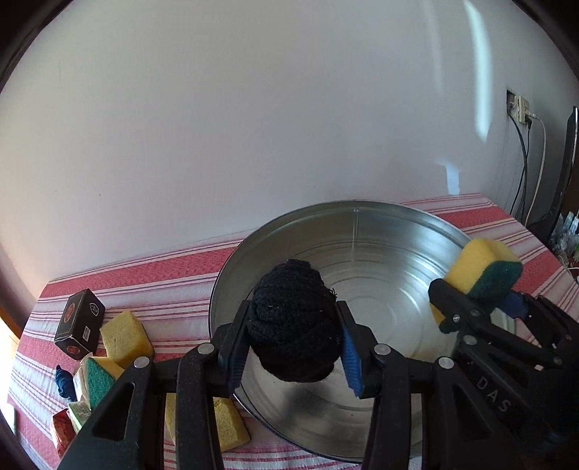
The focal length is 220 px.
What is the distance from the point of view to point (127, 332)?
0.586 ft

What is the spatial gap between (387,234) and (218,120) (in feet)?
0.892

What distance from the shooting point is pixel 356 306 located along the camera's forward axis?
0.718 feet

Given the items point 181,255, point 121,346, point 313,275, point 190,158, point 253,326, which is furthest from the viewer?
point 181,255

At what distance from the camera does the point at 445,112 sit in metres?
0.279

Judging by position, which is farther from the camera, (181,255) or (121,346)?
(181,255)

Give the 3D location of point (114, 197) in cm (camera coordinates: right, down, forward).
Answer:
(-29.1, -8.4, 27.3)

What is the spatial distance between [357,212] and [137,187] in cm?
32.8

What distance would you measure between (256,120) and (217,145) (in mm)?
63

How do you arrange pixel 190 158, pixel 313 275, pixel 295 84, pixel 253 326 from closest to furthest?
pixel 253 326 → pixel 313 275 → pixel 295 84 → pixel 190 158

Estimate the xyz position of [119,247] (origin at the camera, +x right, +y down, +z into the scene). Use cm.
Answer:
(-32.5, -0.2, 32.7)

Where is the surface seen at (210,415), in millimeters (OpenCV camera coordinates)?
(-23, 47, 47)

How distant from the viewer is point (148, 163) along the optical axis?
26.0 centimetres

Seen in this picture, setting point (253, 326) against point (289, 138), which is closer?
point (253, 326)

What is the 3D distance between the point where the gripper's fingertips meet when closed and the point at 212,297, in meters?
0.068

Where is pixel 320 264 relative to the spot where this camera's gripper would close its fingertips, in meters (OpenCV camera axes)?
(0.036, -0.016, 0.143)

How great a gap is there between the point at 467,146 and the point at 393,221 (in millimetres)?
313

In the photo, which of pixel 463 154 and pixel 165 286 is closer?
pixel 165 286

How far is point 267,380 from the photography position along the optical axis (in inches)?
6.41

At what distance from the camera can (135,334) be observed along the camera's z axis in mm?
178

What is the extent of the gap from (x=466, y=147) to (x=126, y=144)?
0.625 m

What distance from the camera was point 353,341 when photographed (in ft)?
0.265

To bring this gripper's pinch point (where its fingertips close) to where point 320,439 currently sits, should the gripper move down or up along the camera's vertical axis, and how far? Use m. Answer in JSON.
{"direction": "down", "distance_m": 0.106}

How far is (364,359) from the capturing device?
70 mm

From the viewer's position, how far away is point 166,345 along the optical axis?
0.655ft

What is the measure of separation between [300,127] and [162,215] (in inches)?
9.95

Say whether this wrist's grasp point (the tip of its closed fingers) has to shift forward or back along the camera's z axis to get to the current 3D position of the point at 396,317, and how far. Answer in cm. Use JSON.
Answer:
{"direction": "forward", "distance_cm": 6.9}
